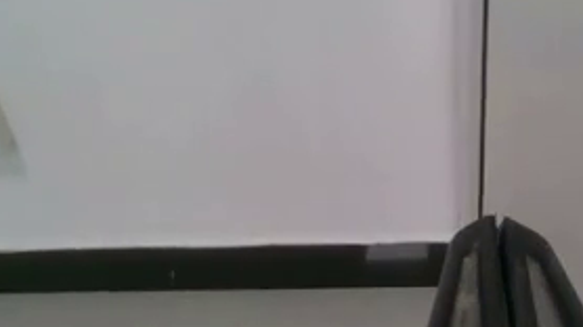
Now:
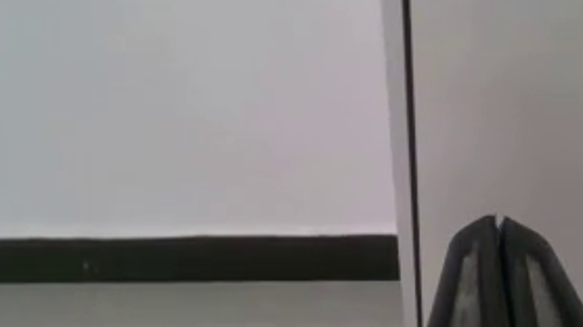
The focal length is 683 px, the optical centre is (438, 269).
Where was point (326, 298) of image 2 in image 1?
[380, 297]
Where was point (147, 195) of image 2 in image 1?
[236, 208]
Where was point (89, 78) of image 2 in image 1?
[203, 107]
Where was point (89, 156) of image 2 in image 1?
[193, 173]
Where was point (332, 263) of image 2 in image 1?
[386, 267]
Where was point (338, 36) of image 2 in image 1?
[404, 71]
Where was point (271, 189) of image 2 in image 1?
[340, 201]
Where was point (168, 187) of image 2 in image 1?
[255, 200]
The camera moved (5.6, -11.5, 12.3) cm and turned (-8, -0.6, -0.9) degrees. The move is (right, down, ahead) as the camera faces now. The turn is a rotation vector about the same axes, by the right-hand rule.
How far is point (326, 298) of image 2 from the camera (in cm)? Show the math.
In image 1: (380, 297)
Lens distortion: small
Without the rotation = (380, 297) rotated by (8, 0.6, 0.9) degrees = (387, 201)
Disparity in y = 201 - 298 = -97 px
Pixels from centre = 201 - 269 = -68 px
Depth = (focal length × move down - pixels from centre × move ahead) / disparity = (683 × (-11.5) - (-68) × 12.3) / (-97) = (-7854.5 - (-836.4)) / (-97) = -7018.1 / (-97) = 72.4 cm
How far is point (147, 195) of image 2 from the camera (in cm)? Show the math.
In image 1: (236, 208)
Lens distortion: small
Without the rotation = (236, 208) rotated by (8, 0.6, 0.9) degrees = (241, 107)
Disparity in x = 241 - 147 = 94 px
Pixels from centre = 241 - 438 = -197 px
Depth = (focal length × move right - pixels from centre × move ahead) / disparity = (683 × 5.6 - (-197) × 12.3) / 94 = (3824.8 - (-2423.1)) / 94 = 6247.9 / 94 = 66.5 cm
